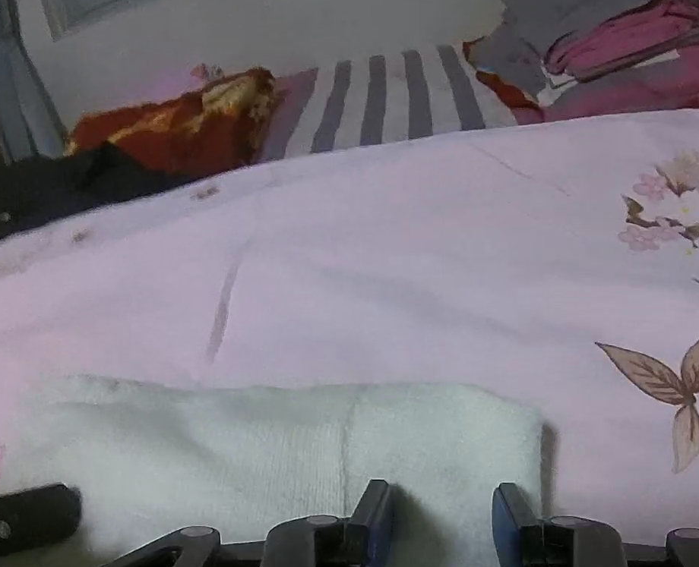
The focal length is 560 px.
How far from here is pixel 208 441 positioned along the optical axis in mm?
166

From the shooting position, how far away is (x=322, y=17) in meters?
1.65

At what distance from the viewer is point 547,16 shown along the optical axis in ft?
3.93

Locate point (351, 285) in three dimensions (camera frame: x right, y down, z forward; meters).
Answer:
(0.001, 0.001, 0.275)

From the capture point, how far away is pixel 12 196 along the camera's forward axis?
1.02m

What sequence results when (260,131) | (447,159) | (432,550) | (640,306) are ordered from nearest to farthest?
(432,550), (640,306), (447,159), (260,131)

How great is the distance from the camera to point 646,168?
1.005 ft

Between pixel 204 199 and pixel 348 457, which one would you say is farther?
pixel 204 199

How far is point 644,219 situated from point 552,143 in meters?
0.10

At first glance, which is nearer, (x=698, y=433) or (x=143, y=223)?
(x=698, y=433)

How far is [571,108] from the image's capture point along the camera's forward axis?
1.03m

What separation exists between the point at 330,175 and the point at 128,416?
23.2cm

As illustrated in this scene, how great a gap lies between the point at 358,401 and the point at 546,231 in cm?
16.3

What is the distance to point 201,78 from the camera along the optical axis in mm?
1751

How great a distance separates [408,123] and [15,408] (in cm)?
102.6

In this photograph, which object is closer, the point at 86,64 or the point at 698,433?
the point at 698,433

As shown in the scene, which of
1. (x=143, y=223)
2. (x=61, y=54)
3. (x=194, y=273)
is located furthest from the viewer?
(x=61, y=54)

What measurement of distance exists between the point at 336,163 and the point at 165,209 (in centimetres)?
13.1

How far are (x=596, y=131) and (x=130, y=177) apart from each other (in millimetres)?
909

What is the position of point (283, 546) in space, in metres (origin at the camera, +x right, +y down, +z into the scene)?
(-0.012, 0.042, 0.085)

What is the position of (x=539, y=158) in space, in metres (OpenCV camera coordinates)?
(0.115, -0.081, 0.335)

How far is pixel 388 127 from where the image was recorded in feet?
3.86

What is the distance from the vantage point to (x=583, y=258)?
0.26 meters
